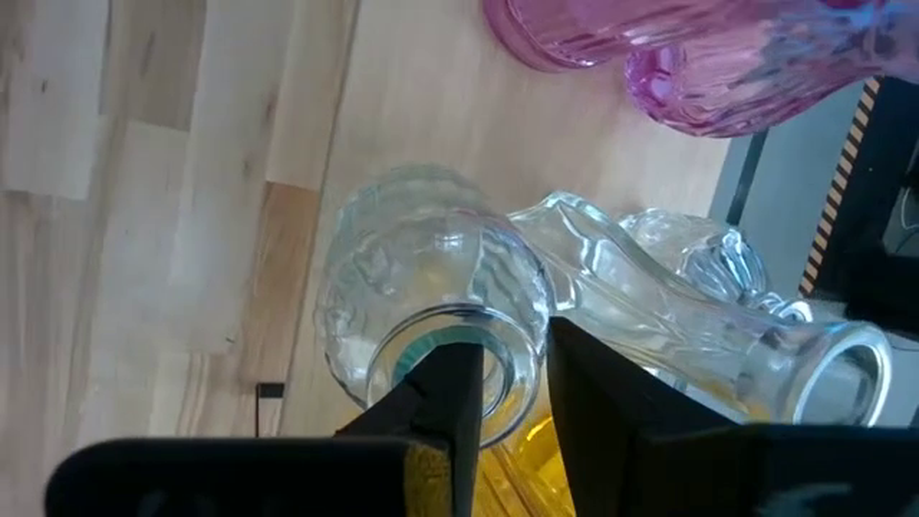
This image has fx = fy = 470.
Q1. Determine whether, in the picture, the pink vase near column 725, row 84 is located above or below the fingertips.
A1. Above.

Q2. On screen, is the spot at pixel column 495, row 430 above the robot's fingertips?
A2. No.

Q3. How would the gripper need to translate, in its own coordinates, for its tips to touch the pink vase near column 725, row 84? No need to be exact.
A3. Right 80 mm, then up 56 mm, then forward 79 mm.

